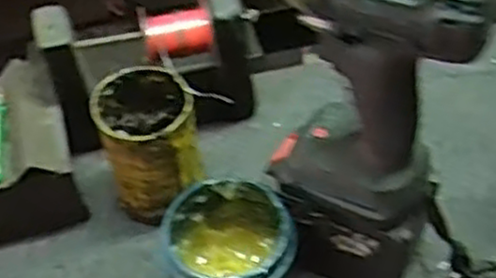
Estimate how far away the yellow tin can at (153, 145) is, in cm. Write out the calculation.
Opposite edges: (145, 65), (147, 224)
True size ~ 12.8 cm
Size in the image = sqrt((147 - 145)**2 + (224 - 65)**2) = 159 px
Focal length ~ 750 px
Distance = focal length * true size / size in the image = 750 * 12.8 / 159 = 60.4 cm
